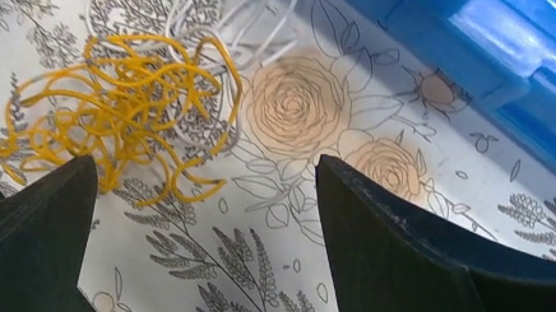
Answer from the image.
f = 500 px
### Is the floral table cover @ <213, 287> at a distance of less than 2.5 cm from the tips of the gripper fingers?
no

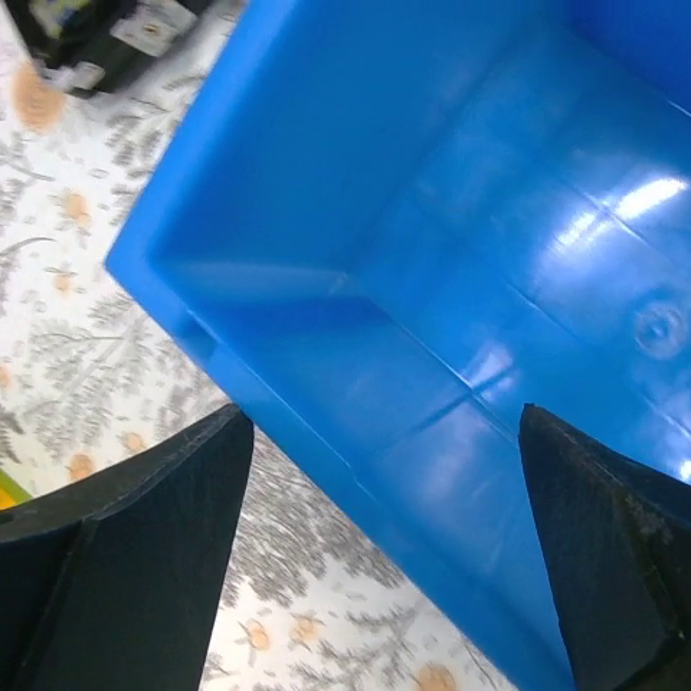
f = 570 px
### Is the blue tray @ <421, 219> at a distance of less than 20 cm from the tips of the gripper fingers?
yes

